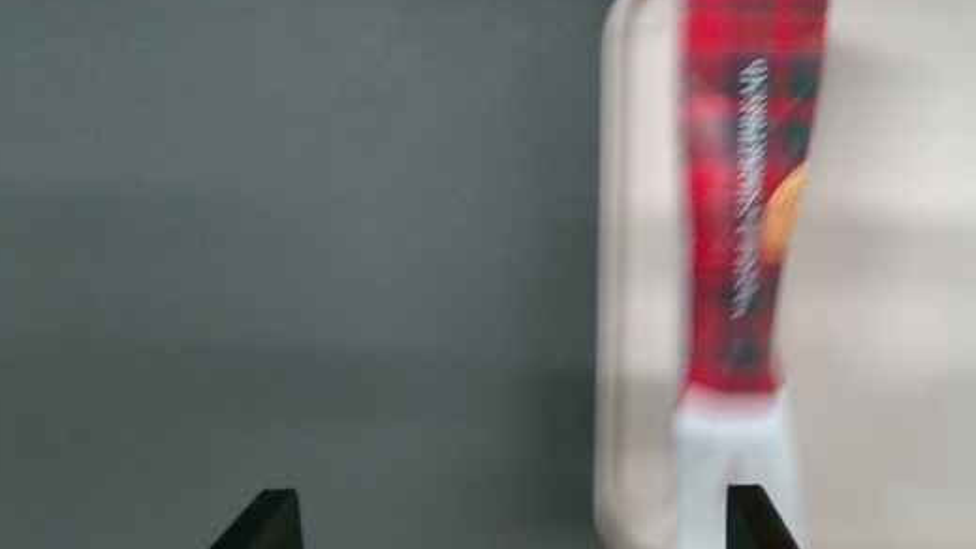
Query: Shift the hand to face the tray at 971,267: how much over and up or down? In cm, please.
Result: Right 18.6 cm; up 2.4 cm
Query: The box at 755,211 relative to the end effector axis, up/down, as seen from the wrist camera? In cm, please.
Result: Up 5.3 cm
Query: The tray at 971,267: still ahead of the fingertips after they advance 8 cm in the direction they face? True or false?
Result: True
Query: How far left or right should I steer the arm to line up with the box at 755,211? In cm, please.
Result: Right 8.0 cm
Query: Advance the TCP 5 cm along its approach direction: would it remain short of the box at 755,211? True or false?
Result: True
